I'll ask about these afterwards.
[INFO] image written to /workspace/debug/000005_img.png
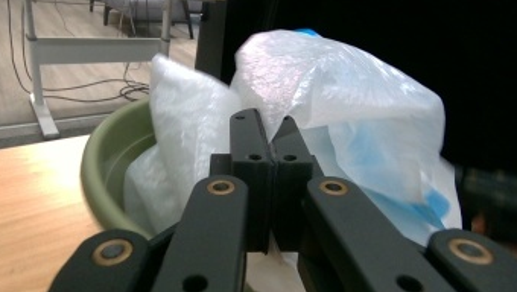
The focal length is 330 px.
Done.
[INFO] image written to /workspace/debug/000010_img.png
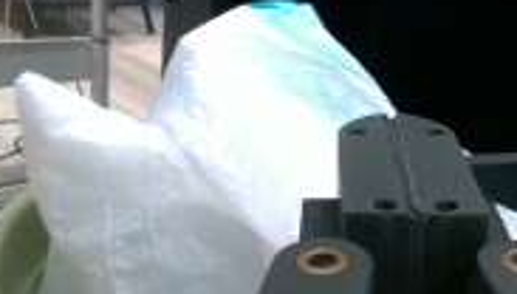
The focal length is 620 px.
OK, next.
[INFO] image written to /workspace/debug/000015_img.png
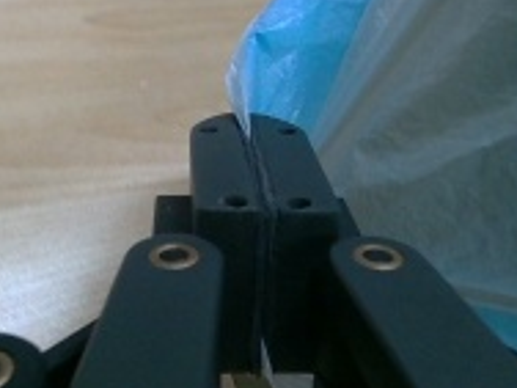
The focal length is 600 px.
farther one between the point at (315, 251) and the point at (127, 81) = the point at (127, 81)
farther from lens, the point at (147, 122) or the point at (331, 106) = the point at (147, 122)
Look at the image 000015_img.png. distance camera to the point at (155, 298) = 0.07 meters
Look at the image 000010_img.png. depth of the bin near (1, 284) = 0.22 meters
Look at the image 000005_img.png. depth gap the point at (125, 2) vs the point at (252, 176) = 2.84 meters
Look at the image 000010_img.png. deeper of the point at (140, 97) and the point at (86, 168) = the point at (140, 97)
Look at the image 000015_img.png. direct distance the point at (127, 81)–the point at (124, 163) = 0.04 meters
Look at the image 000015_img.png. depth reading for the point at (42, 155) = 0.20 meters
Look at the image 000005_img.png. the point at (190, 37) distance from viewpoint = 3.70 meters
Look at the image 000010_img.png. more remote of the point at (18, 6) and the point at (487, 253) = the point at (18, 6)
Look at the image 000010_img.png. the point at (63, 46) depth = 2.08 meters
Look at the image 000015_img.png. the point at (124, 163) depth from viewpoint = 0.22 meters
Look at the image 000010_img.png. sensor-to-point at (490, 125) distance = 1.41 meters
